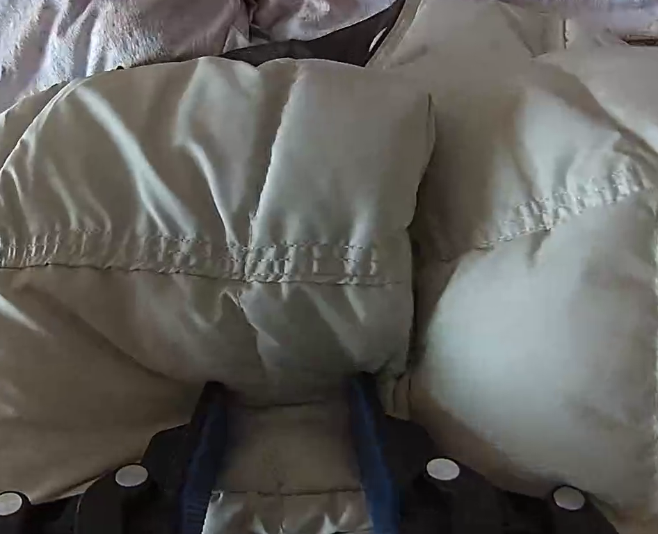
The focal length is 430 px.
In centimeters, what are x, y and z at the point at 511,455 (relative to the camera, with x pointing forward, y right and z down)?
(8.2, 4.1, 4.1)

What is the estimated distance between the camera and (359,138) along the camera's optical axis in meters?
0.098

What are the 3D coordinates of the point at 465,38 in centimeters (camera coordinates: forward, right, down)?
(18.1, 6.9, -11.2)

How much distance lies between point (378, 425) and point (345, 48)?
0.639 ft

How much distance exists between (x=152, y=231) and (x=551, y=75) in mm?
122

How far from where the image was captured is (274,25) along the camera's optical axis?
0.875 feet

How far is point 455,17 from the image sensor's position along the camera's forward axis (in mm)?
187

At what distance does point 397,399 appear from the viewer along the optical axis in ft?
0.353

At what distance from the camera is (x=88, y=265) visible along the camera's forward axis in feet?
0.306

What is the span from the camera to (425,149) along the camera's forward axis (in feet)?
0.346

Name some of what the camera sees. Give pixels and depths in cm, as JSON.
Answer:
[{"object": "pale quilted jacket", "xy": [166, 252], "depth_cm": 9.5}]

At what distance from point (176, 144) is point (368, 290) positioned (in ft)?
0.190

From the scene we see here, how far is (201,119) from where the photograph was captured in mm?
99

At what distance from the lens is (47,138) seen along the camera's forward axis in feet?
0.316

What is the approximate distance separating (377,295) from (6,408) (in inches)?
3.98
